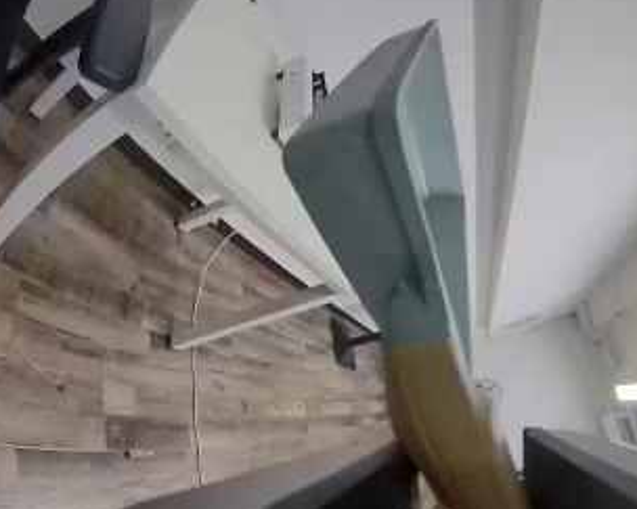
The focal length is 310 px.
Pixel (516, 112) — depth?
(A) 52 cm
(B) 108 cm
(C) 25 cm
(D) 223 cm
B

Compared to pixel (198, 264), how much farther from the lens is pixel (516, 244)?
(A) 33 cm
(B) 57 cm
A

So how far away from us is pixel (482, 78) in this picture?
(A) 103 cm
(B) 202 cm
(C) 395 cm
A

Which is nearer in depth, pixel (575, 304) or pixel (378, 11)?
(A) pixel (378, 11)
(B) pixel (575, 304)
A

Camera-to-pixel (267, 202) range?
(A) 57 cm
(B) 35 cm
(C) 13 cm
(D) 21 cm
A

